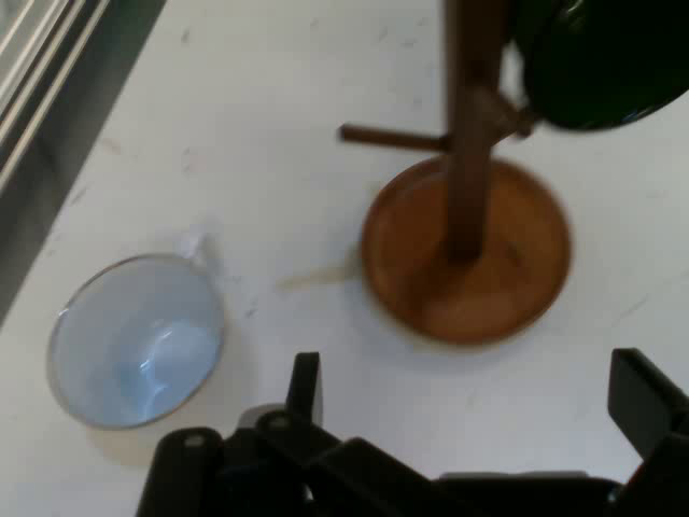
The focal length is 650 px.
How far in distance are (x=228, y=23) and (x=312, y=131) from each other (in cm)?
16.6

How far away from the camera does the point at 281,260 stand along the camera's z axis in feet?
1.672

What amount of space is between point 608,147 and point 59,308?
0.449 m

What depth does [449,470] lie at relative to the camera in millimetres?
419

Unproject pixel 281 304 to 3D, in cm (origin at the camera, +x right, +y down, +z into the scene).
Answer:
(-4.8, 3.5, 49.2)

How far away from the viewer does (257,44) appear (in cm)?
61.8

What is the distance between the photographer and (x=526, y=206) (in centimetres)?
48.1

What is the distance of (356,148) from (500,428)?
0.830ft

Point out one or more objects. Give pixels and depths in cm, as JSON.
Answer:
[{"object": "white mug", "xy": [137, 340], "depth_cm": 48.1}, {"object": "green mug", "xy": [603, 60], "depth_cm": 25.9}]

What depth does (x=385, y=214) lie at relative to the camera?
494 millimetres

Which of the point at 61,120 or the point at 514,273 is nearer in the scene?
the point at 514,273

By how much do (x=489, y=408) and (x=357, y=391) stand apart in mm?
89

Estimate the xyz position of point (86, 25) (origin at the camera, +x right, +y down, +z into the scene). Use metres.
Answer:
(-0.262, -0.236, 0.667)

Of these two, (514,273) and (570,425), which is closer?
(570,425)

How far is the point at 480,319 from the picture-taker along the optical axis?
17.84 inches

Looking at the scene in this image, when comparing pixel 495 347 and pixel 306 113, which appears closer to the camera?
pixel 495 347

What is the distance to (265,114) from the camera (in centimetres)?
57.8

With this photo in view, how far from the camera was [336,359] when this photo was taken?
1.526 feet
